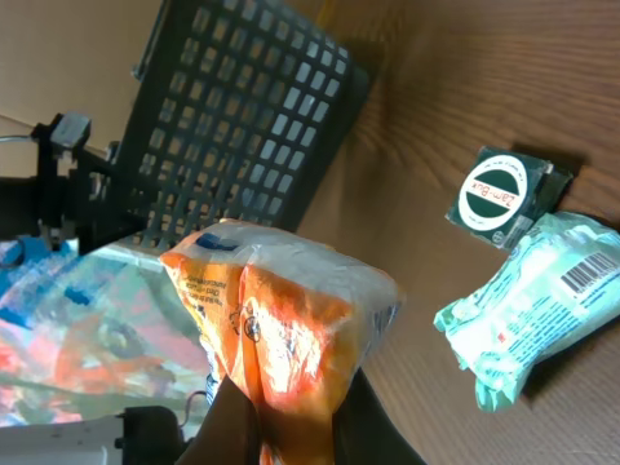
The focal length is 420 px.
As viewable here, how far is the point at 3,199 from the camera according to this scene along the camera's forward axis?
350mm

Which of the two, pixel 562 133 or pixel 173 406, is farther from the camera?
pixel 173 406

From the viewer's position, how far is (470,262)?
331 millimetres

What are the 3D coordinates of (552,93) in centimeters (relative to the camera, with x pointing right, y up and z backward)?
(17.5, 10.1, -31.5)

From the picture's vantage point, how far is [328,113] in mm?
558

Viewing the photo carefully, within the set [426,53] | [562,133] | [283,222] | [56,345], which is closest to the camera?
[562,133]

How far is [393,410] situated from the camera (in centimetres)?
35.5

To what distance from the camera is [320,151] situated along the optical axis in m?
0.581

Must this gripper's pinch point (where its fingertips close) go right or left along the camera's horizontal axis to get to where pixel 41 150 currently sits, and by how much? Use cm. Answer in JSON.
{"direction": "left", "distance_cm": 24.8}

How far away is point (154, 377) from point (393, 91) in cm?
98.3

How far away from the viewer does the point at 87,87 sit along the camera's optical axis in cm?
77.7

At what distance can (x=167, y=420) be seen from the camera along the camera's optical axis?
1.577 ft

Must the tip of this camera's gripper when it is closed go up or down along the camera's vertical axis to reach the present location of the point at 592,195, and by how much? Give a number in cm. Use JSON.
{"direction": "up", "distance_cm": 5.7}

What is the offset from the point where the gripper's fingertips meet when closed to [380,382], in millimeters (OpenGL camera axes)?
(69, -100, -284)

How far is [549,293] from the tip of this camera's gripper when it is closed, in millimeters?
199

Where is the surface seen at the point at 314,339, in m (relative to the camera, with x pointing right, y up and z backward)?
(0.001, -0.018, -0.072)

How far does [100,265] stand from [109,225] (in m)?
0.577

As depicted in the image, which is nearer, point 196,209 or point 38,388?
point 196,209

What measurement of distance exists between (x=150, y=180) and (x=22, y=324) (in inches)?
28.28

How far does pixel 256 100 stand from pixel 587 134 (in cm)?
35.0

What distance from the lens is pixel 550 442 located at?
0.803 ft

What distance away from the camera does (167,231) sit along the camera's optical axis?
22.06 inches

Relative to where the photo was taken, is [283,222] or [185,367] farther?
[185,367]

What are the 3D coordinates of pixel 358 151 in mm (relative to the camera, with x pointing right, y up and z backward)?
(60, 103, -539)

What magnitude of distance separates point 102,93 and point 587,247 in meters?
0.832

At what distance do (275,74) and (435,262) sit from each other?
0.983 ft

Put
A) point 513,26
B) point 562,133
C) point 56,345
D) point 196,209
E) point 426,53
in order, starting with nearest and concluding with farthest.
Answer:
1. point 562,133
2. point 513,26
3. point 426,53
4. point 196,209
5. point 56,345
